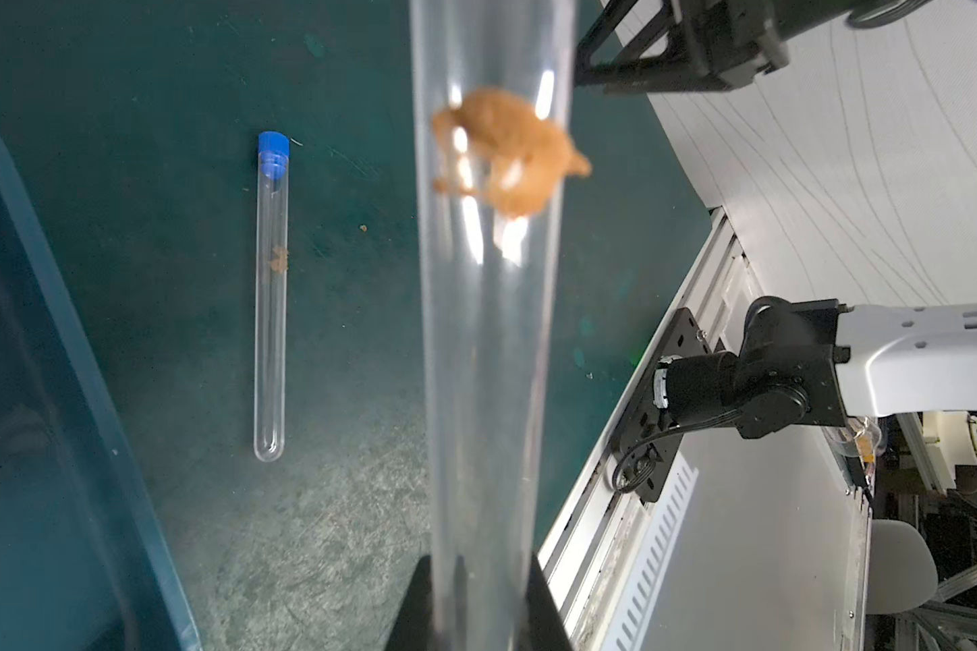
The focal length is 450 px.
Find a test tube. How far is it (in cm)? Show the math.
Pixel: (271, 173)
Endpoints: (269, 461), (273, 131)
Apparent size = √((273 - 269)² + (461 - 131)²) = 330 px
True size ≈ 16.0 cm
Distance = focal length × true size / apparent size = 450 × 16.0 / 330 = 21.8 cm
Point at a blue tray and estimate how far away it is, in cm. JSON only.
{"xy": [46, 645], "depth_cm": 16.5}
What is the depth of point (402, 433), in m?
0.269
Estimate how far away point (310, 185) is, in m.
0.261
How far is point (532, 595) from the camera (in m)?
0.080
